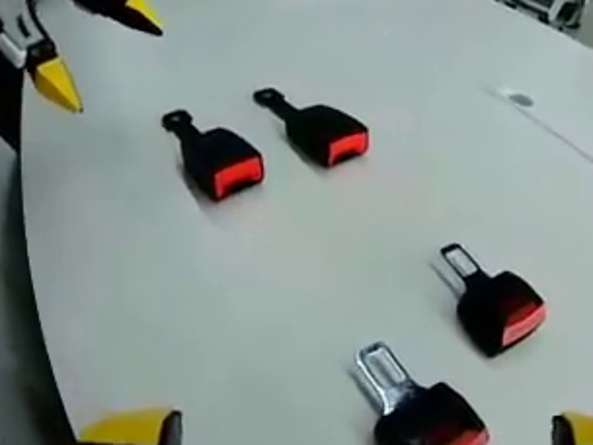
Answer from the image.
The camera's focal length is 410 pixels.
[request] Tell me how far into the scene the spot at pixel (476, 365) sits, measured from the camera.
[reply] 0.232 meters
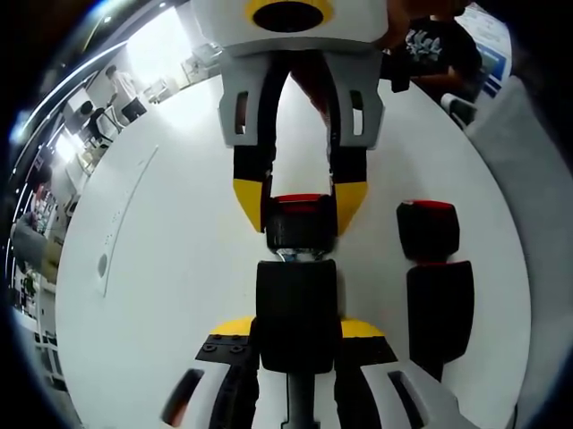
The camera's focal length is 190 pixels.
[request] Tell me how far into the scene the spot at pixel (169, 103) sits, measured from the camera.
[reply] 0.408 meters
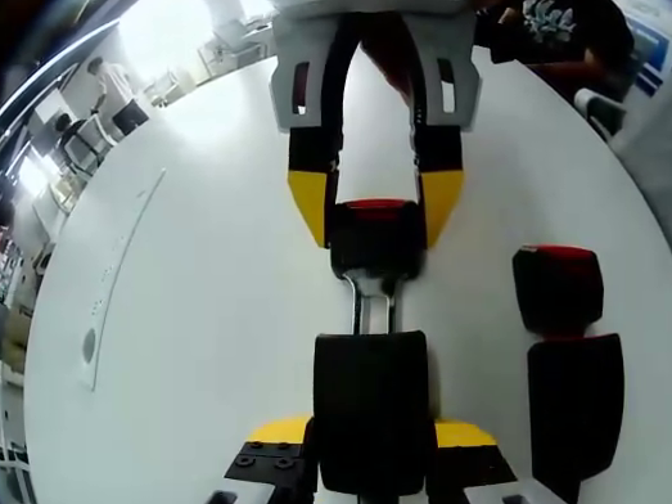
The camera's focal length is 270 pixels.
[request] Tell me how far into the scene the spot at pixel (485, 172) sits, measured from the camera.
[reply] 0.180 meters
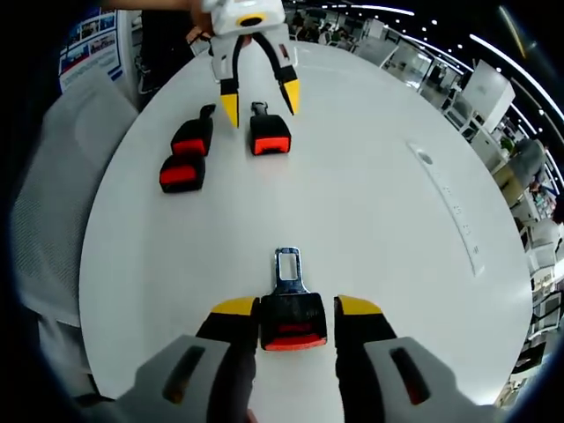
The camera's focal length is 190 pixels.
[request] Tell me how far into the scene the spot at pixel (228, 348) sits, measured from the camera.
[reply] 0.058 meters
